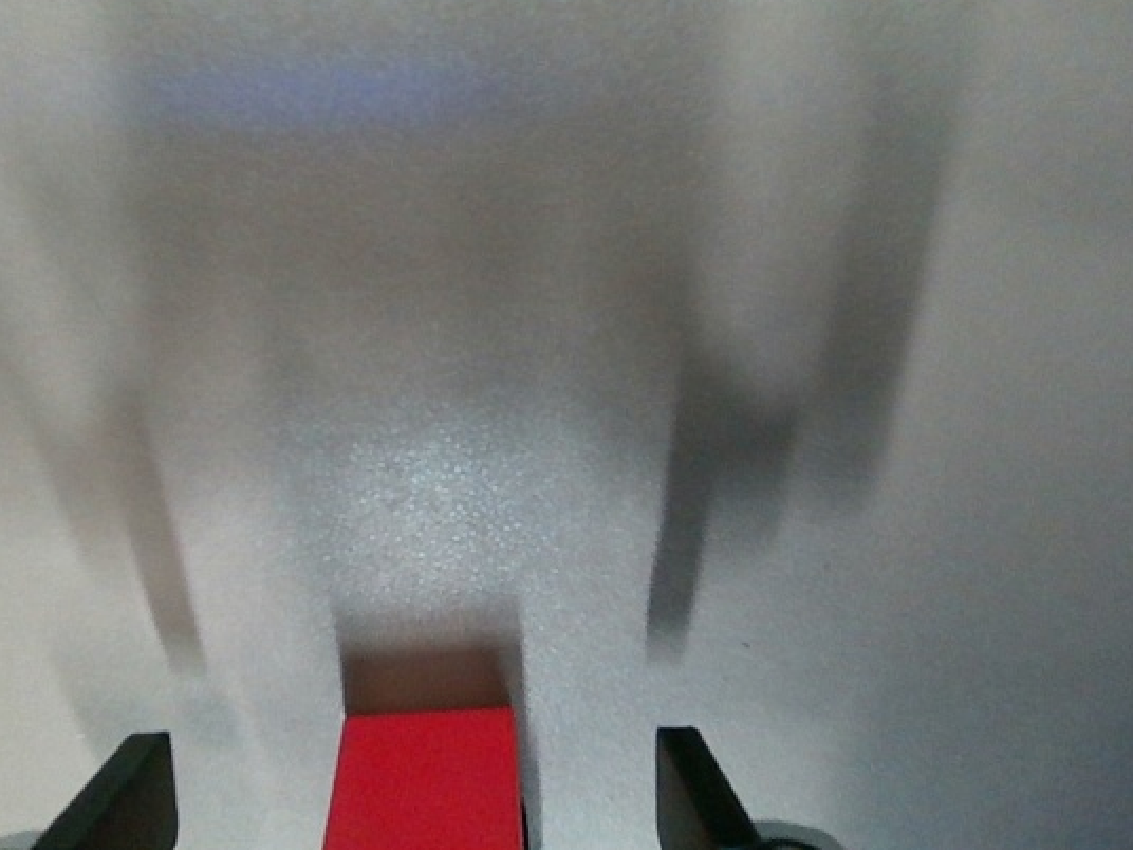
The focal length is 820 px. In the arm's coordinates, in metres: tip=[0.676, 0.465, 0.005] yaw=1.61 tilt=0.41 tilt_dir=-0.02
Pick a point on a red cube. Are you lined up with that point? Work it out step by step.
Red cube: at (425, 848)
Where the gripper would land: (415, 743)
Offset right in the image ≈ 0.003 m
Offset up in the image ≈ 0.003 m
Image right, in the arm's axes = (cos(yaw), sin(yaw)) = (cos(1.61), sin(1.61)) = (-0.039, 0.999)
Image up, in the arm's axes = (-sin(yaw), cos(yaw)) = (-0.999, -0.039)
Move = offset right × image right + offset up × image up = 0.003 × (-0.039, 0.999) + 0.003 × (-0.999, -0.039) = (-0.003, 0.003) m
Target = tip + move = (0.676, 0.465) + (-0.003, 0.003) = (0.673, 0.468) m
Distance to move = √((-0.003)² + 0.003²) = 0.004 m
Lined up (within 0.02 m)? 0.004 < 0.02, so yes
